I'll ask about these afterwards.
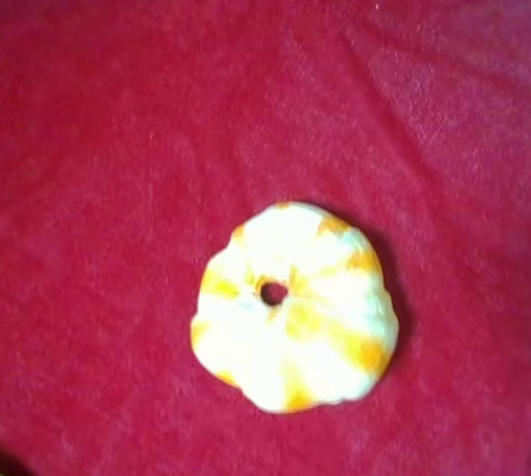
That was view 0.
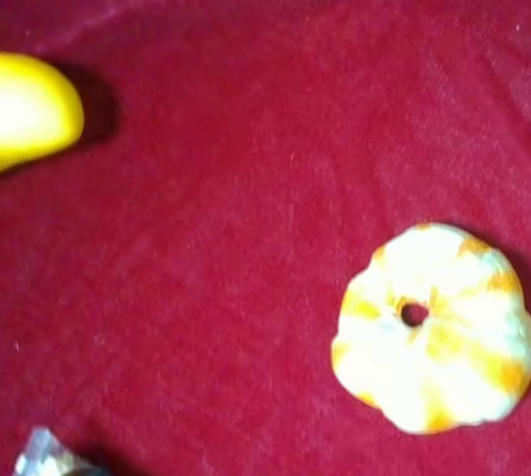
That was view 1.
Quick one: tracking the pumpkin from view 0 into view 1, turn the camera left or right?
Right.
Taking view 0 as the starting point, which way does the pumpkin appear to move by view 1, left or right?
Right.
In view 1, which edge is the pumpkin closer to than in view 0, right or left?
Right.
